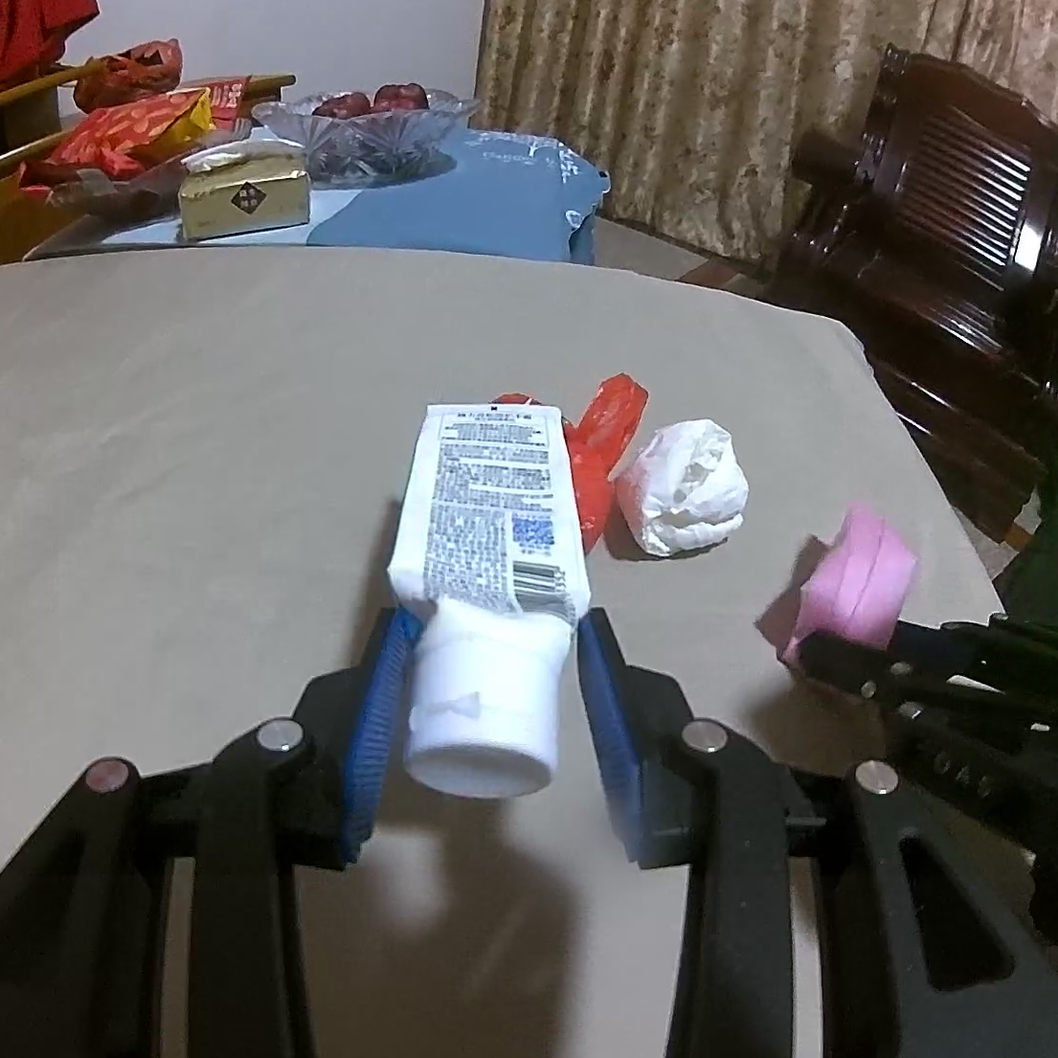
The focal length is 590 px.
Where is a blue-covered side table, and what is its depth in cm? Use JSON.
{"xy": [451, 192], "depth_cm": 57.5}
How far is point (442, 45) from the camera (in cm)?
186.2
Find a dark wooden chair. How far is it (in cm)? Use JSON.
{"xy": [949, 238], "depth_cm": 118.7}
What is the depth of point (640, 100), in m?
1.789
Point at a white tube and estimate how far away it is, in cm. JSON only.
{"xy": [488, 527], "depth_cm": 13.9}
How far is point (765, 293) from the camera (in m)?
1.183
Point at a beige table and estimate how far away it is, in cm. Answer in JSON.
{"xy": [57, 478], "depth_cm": 23.7}
